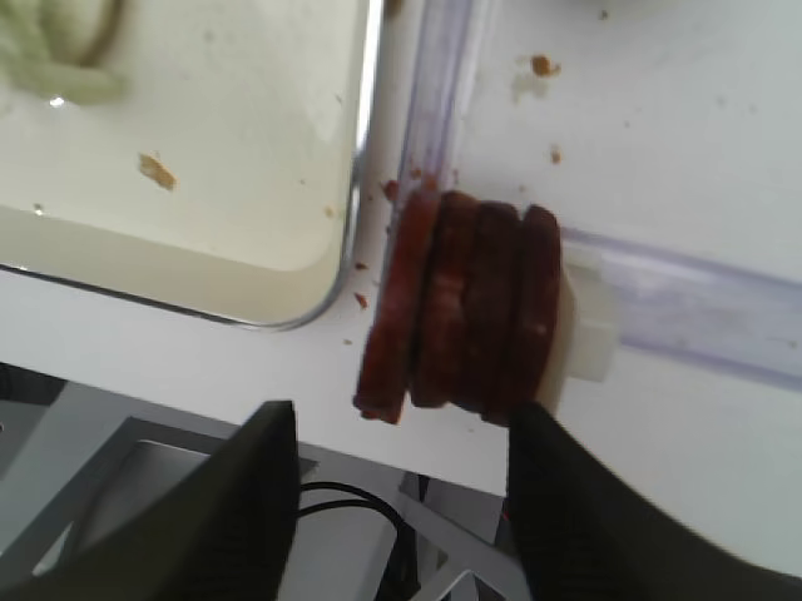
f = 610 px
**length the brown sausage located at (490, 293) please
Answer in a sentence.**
Judging from the image, the brown sausage located at (490, 293) is about 2.1 in long.

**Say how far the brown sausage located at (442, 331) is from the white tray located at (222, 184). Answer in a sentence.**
The real-world distance between the brown sausage located at (442, 331) and the white tray located at (222, 184) is approximately 3.9 in.

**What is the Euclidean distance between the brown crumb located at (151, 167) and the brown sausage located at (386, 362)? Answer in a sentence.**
The 3D distance between the brown crumb located at (151, 167) and the brown sausage located at (386, 362) comes to 4.5 in.

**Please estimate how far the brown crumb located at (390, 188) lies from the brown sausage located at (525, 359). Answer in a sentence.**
The vector from the brown crumb located at (390, 188) to the brown sausage located at (525, 359) has a length of 3.0 in.

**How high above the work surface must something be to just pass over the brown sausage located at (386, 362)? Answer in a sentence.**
Measured up from the work surface, the highest point of the brown sausage located at (386, 362) is at 2.6 in.

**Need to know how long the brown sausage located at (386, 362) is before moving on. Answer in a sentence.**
The maximum extent of the brown sausage located at (386, 362) is roughly 2.4 in.

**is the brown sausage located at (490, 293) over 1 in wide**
No

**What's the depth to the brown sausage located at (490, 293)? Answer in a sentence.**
Judging by eye, the brown sausage located at (490, 293) is 5.7 in from the camera.

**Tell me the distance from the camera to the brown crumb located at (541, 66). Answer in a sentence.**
The distance from the camera to the brown crumb located at (541, 66) is 6.8 in.

